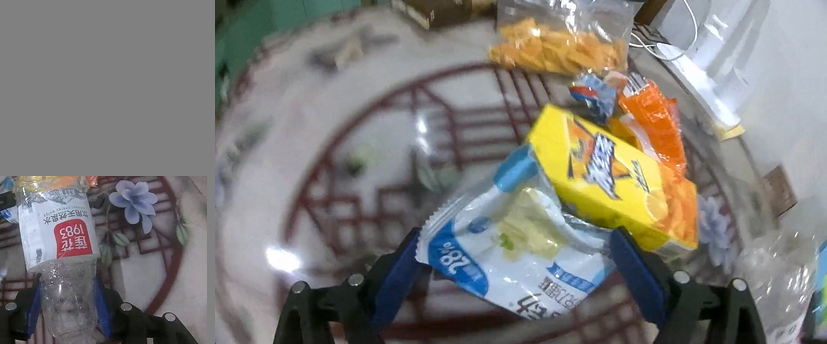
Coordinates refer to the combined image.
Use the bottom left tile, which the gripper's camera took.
Of pixel <122, 255> and the white-and-red label located at <60, 235>, the lower depth value goes to the white-and-red label located at <60, 235>.
Comparing the painted blue flower located at <135, 203> with pixel <69, 342>, the object at greater depth is the painted blue flower located at <135, 203>.
Between pixel <5, 197> and pixel <35, 192>, the nearer to the camera turns out to be pixel <35, 192>.
The segment joining the white-and-red label located at <60, 235> and the painted blue flower located at <135, 203> has a length of 0.14 metres.
The 3D distance between pixel <5, 197> and pixel <69, 342> comes to 0.16 metres.
